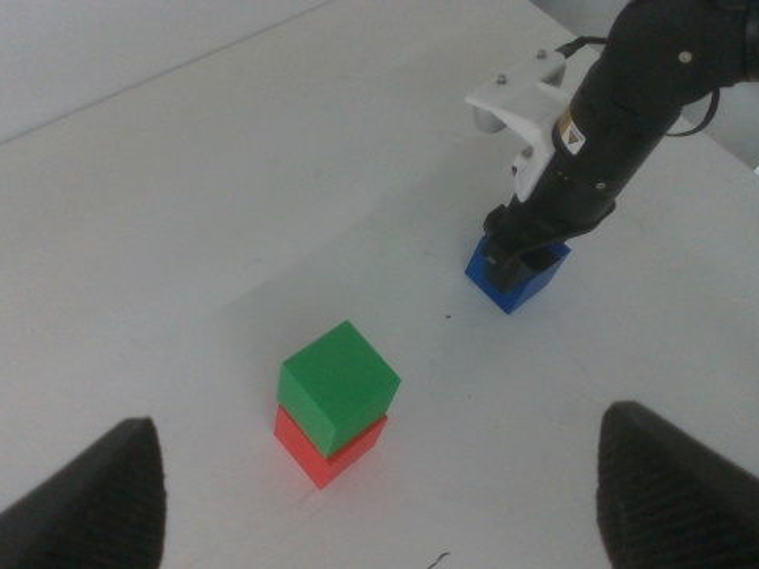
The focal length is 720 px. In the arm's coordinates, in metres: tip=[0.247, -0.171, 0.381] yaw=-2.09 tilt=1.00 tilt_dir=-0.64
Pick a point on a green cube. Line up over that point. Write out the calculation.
Green cube: pixel (339, 381)
Spot straight below the gripper: below the picture
Gap right in the picture ≈ 0.021 m
Gap up in the picture ≈ 0.146 m
Picture right, in the arm's axes = (cos(yaw), sin(yaw)) = (cos(-2.09), sin(-2.09)) = (-0.496, -0.868)
Picture up, in the arm's axes = (-sin(yaw), cos(yaw)) = (0.868, -0.496)
Move = gap right · picture right + gap up · picture up = 0.021 · (-0.496, -0.868) + 0.146 · (0.868, -0.496) = (0.116, -0.091) m
Target = tip + move = (0.247, -0.171) + (0.116, -0.091) = (0.363, -0.262) m
Length of the move = √(0.116² + (-0.091)²) = 0.147 m
Lined up before moving (within 0.02 m)? 0.147 ≥ 0.02, so no
